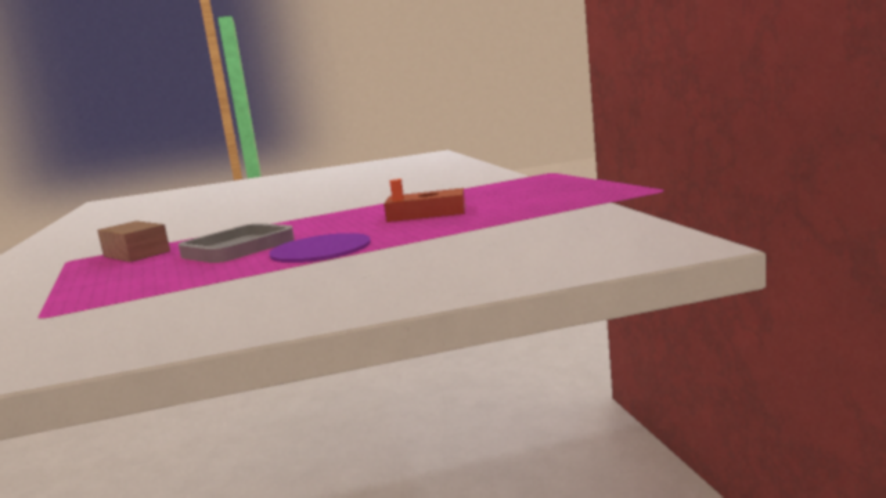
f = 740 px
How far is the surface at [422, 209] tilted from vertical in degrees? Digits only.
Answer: 0
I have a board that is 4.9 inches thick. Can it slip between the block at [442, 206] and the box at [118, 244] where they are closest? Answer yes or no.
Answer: yes
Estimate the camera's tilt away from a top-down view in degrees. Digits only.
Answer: 76
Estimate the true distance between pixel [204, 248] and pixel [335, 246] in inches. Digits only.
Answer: 5.4
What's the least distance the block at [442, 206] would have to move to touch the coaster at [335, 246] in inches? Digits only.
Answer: 2.5
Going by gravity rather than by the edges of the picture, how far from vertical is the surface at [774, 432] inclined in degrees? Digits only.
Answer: 0
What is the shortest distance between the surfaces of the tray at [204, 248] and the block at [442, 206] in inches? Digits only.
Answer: 4.1
